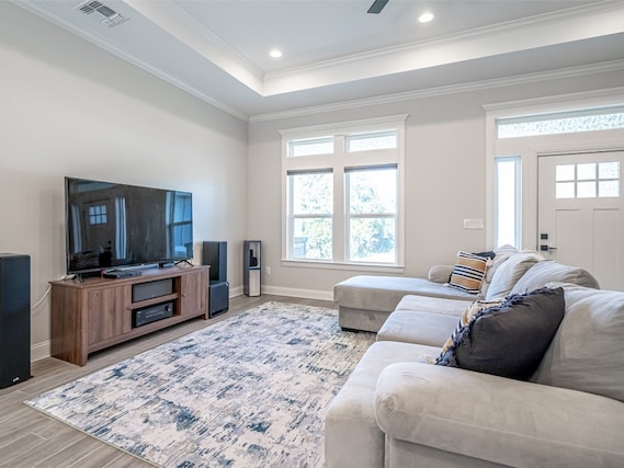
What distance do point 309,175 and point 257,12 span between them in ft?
8.03

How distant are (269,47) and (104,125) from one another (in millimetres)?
2014

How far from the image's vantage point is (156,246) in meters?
3.50

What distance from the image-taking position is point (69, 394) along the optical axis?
84.4 inches

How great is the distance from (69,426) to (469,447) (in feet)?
6.72

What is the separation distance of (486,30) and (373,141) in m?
1.83

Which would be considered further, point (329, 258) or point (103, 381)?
point (329, 258)

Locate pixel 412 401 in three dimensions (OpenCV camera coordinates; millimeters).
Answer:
(318, 532, 1053)

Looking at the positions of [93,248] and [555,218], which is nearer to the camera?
[93,248]

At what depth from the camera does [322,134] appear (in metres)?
5.04

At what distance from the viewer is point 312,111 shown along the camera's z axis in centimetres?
506

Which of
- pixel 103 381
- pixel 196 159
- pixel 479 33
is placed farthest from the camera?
pixel 196 159

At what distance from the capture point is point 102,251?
2.91m

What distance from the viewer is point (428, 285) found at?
146 inches

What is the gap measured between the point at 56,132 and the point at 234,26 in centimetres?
201

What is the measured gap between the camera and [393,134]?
15.6 ft

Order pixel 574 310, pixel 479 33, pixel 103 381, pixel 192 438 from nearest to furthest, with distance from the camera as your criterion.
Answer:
pixel 574 310
pixel 192 438
pixel 103 381
pixel 479 33

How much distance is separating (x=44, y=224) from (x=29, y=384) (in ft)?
4.22

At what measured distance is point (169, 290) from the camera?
3.49 meters

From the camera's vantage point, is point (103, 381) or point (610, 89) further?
point (610, 89)

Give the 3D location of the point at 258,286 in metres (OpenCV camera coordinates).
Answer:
(-0.87, 0.84, 5.22)

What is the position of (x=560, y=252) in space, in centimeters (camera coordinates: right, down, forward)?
(294, 22, 400)

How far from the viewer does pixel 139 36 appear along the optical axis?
3106mm
